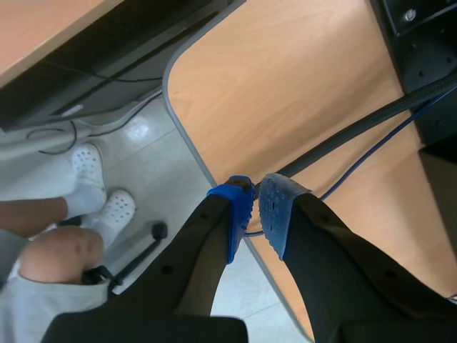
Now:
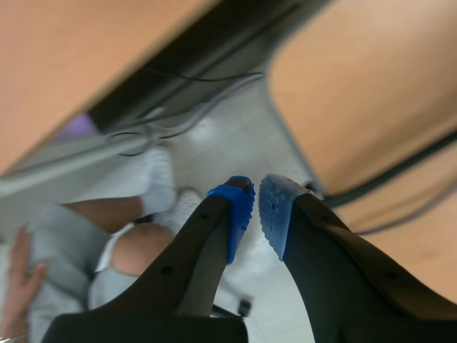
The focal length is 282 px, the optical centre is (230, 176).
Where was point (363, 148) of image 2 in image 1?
[254, 156]
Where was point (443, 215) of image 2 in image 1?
hidden
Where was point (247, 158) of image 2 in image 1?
[180, 158]
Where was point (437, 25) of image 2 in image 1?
[310, 50]
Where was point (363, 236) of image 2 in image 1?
[258, 236]
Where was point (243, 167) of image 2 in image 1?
[176, 168]
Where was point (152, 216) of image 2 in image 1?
[80, 218]
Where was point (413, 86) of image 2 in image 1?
[294, 101]
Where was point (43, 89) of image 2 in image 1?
out of view
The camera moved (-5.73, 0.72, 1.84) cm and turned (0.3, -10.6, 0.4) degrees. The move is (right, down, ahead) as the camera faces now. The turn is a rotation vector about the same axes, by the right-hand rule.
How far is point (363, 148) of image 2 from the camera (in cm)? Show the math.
Same point in image 1: (254, 156)
Lens distortion: small
With the camera's turn undone = (254, 156) rotated by (-0.3, 10.6, -0.4) degrees = (308, 156)
Parallax in x = 308 - 363 = -55 px
Pixels from centre = 308 - 230 = 78 px
Depth = (focal length × move right - pixels from centre × move ahead) / parallax = (282 × (-5.73) - 78 × 1.84) / (-55) = (-1615.86 - 143.52) / (-55) = -1759.38 / (-55) = 32.0 cm
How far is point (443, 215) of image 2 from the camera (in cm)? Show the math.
Same point in image 1: hidden, so can't triangulate
Estimated depth ≈ 31.7 cm
